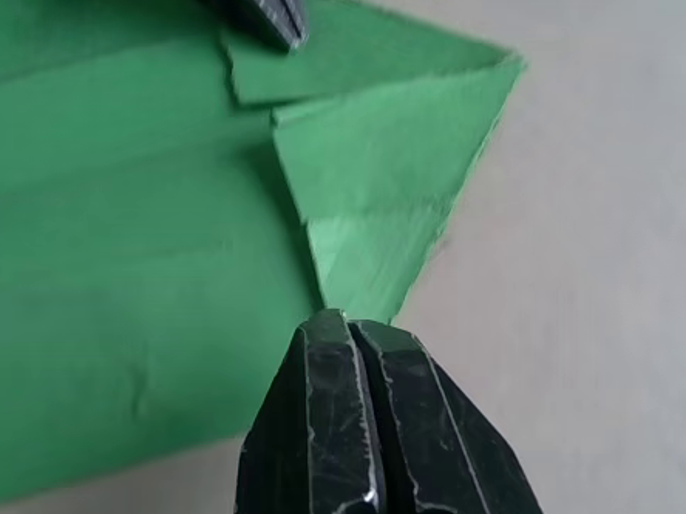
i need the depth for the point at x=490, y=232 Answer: 151 millimeters
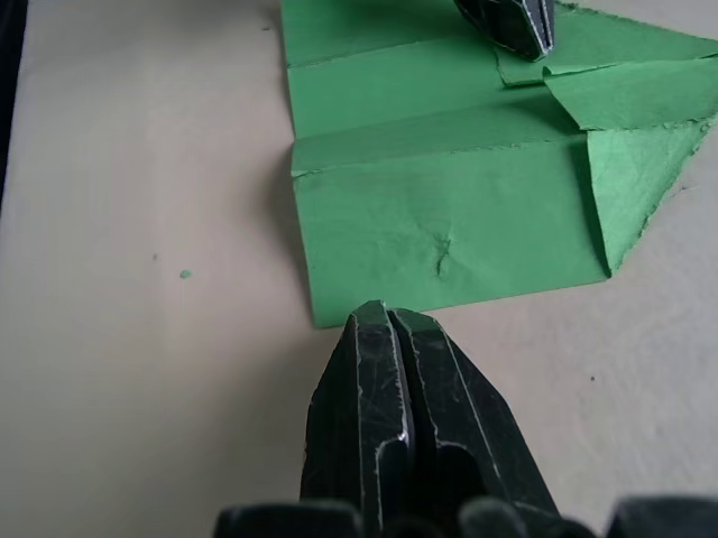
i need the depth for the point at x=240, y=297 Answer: 117 millimeters
